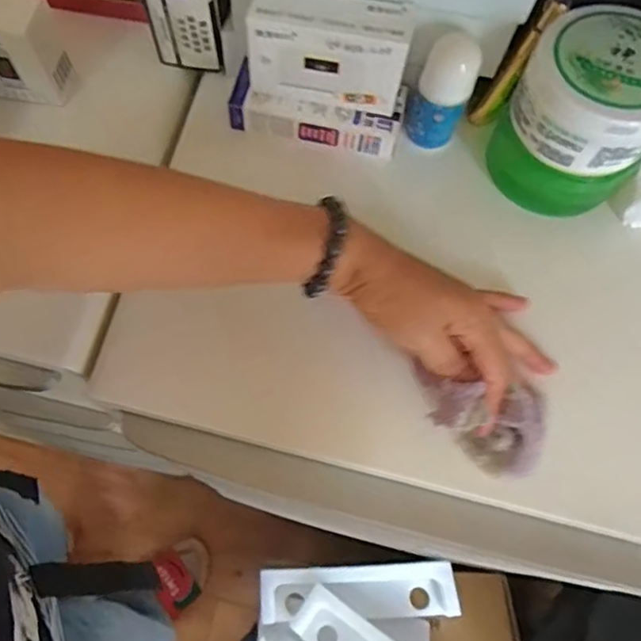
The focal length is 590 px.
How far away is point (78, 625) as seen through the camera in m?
0.660

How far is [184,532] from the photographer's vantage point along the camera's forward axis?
1311 millimetres

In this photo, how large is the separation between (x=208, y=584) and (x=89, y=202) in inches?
44.36

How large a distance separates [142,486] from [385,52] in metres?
1.159

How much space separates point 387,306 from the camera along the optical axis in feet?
1.173

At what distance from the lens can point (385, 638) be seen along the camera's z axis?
0.990m

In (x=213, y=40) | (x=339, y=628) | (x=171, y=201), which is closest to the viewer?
(x=171, y=201)

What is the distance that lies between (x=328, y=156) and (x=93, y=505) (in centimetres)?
111.6

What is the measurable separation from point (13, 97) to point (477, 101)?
1.247 feet

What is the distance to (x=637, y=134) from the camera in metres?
0.371

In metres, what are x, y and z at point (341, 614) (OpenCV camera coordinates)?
(0.027, 0.478, 0.995)

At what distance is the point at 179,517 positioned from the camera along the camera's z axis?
1311mm

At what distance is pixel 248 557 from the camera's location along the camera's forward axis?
1306mm

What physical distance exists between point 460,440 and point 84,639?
498 millimetres

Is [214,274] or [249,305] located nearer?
[214,274]

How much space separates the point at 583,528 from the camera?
16.19 inches

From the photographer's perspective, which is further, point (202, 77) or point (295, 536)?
point (295, 536)

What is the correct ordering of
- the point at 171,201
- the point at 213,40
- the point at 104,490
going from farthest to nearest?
the point at 104,490
the point at 213,40
the point at 171,201

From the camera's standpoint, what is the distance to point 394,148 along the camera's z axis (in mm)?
460

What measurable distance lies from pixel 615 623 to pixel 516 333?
0.580m

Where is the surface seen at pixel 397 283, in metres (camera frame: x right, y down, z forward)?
(0.043, -0.023, 0.353)

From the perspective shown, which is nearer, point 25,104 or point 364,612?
point 25,104

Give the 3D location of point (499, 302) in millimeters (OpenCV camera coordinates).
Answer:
(124, -14, 431)
